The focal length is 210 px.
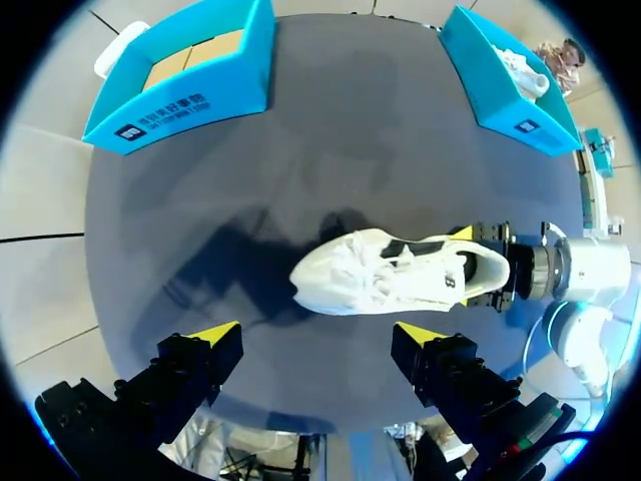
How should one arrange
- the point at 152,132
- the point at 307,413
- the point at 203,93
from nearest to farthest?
1. the point at 203,93
2. the point at 152,132
3. the point at 307,413

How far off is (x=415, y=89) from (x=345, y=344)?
0.470m

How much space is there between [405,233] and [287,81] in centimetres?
32.8

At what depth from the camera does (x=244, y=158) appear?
30.0 cm

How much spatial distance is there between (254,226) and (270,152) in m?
0.117

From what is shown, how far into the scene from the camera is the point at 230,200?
305 mm

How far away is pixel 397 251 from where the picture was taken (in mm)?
244

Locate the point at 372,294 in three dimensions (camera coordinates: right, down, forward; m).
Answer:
(0.057, 0.052, 0.217)

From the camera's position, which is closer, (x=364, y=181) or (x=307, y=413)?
(x=364, y=181)

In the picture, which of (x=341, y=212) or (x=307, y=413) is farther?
(x=307, y=413)

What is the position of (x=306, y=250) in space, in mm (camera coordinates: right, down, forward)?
(-17, 6, 307)

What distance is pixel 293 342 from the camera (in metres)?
0.317

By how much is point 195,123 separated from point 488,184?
1.792 ft

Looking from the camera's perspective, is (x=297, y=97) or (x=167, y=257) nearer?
(x=297, y=97)

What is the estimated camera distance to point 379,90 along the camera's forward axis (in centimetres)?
28.6

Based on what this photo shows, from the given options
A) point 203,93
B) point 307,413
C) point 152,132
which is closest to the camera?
point 203,93

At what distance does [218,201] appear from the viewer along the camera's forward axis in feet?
1.000

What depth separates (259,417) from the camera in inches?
13.06

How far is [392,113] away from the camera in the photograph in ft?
0.949

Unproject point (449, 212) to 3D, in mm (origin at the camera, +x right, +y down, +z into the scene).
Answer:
(215, -54, 298)

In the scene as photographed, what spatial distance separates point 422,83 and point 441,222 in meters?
0.275

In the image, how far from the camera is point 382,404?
32.3 cm

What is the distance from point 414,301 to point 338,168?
209 millimetres
